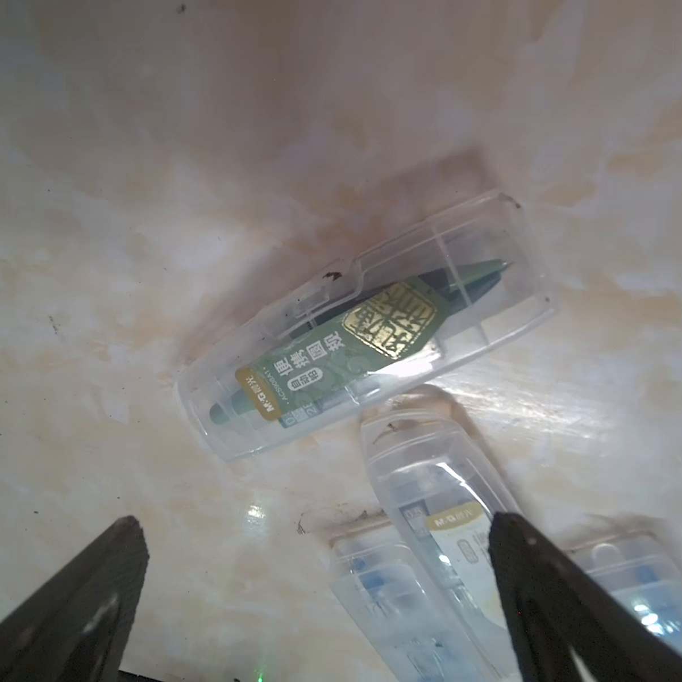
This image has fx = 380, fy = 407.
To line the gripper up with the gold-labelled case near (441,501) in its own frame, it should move 5.5 cm to the right and 4.5 cm down.
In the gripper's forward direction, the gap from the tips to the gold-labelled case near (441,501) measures 5.0 cm.
